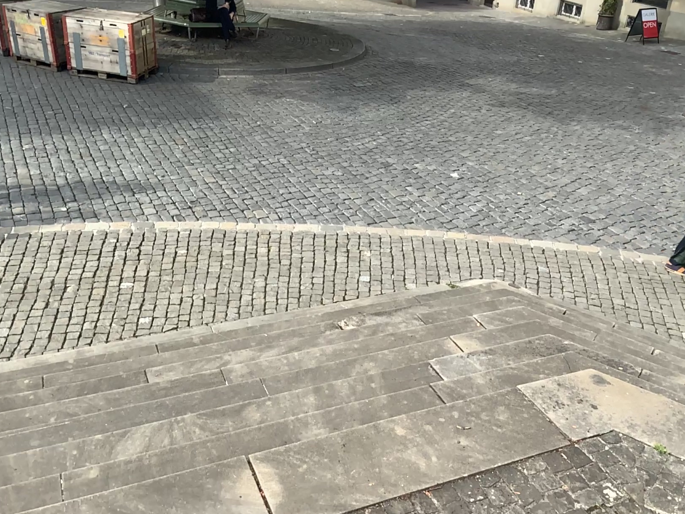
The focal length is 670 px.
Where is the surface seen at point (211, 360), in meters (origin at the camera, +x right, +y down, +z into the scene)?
(-0.76, 0.61, 3.88)

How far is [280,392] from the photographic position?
317cm

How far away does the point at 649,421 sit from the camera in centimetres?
269

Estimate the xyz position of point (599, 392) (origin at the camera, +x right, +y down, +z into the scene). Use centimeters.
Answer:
(109, 57, 285)

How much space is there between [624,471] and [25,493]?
83.0 inches

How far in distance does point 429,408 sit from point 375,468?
485 millimetres

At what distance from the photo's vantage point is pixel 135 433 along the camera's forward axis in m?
2.74

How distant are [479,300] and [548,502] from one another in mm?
2527

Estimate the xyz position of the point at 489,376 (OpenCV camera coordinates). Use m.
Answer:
(0.65, 0.53, 2.99)

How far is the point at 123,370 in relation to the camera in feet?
12.6

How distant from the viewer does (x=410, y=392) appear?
294 cm

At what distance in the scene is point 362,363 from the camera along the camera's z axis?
3.47m

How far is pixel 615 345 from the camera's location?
3591 millimetres

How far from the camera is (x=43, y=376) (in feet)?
12.7

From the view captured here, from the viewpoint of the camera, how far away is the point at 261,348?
13.4ft

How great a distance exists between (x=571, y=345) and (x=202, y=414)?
189 centimetres
